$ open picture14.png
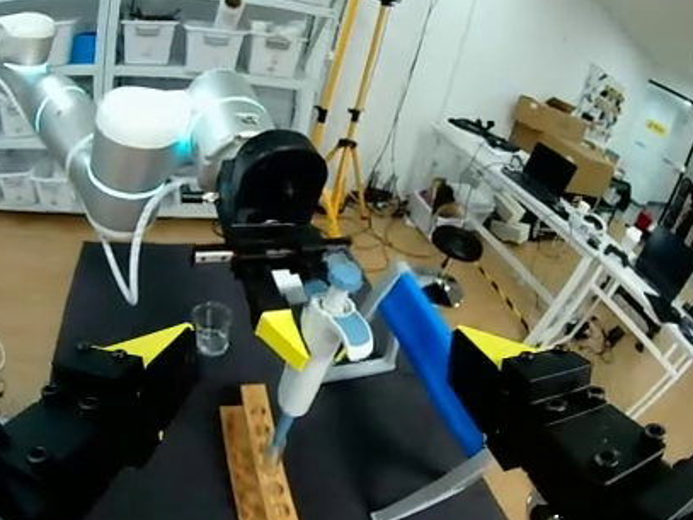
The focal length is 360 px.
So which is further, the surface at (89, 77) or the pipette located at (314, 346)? surface at (89, 77)
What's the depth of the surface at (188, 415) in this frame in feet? 1.6
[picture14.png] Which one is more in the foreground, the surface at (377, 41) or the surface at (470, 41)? surface at (377, 41)
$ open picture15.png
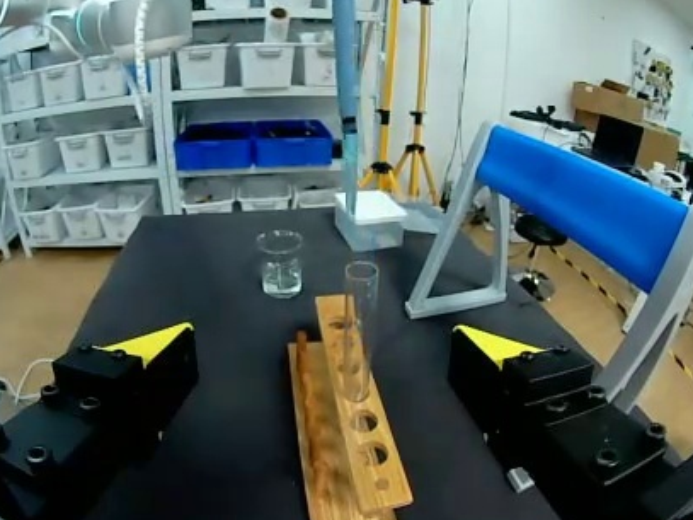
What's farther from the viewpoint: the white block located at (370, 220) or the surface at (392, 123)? surface at (392, 123)
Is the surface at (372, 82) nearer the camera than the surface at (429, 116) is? Yes
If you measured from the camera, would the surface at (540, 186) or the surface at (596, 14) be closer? surface at (540, 186)
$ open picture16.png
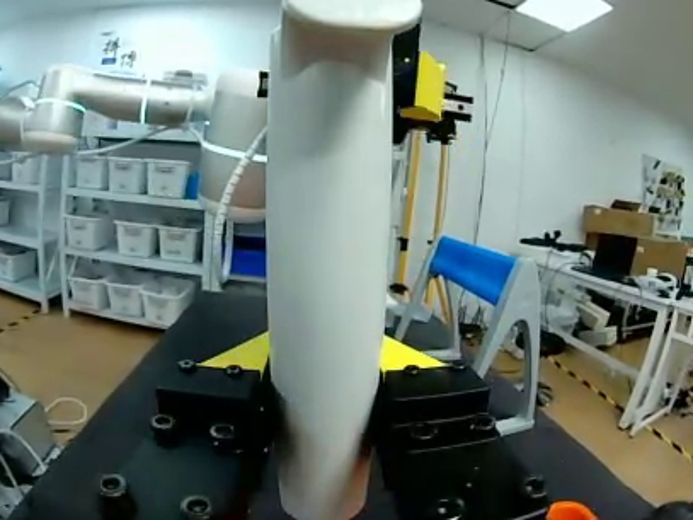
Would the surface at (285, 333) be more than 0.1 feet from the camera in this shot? Yes
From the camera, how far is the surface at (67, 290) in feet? 6.8
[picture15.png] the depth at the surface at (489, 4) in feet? 6.9
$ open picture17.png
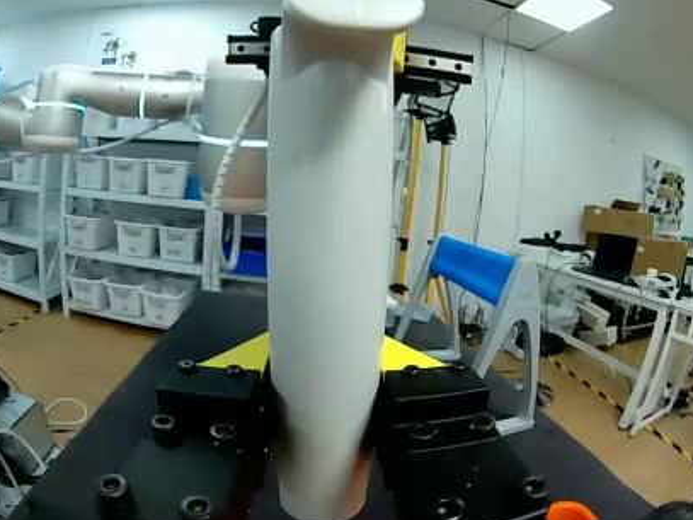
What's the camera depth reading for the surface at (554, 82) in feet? 9.1
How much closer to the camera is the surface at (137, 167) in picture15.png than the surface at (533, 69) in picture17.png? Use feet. 3.2
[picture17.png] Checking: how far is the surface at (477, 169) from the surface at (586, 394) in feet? 6.4
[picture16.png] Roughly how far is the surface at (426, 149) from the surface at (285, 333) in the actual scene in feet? 9.3
